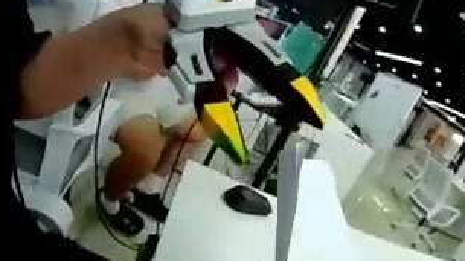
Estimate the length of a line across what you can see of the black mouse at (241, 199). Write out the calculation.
Real span ≈ 9.2 cm
Edges: (227, 190), (267, 215)
Span in pixels = √((267 − 227)² + (215 − 190)²) = 47 px
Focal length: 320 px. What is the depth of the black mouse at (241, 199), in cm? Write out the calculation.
Depth = focal length × real span ÷ span in pixels = 320 × 9.2 ÷ 47 = 62.6 cm
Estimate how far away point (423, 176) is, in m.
3.45
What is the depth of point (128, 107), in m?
1.11
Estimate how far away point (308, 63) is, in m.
1.02
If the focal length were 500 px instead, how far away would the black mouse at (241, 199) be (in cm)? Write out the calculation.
Depth = focal length × real span ÷ span in pixels = 500 × 9.2 ÷ 47 = 97.9 cm
